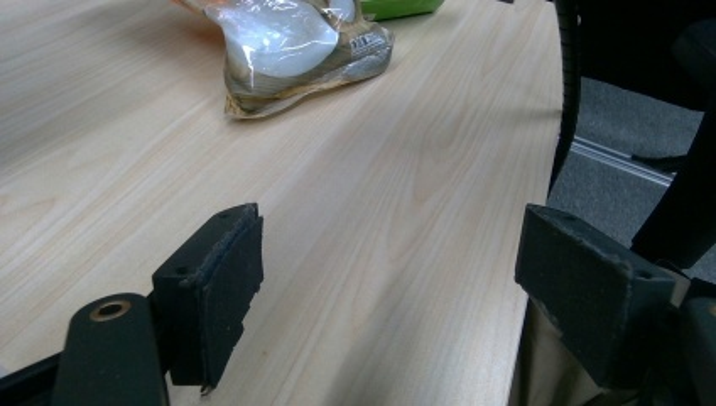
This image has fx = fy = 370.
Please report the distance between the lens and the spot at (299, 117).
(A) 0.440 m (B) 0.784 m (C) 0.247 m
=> C
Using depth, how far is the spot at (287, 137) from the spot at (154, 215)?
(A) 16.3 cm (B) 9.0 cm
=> B
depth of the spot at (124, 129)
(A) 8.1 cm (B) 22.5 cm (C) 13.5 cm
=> B
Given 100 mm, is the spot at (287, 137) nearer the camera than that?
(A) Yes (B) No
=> B
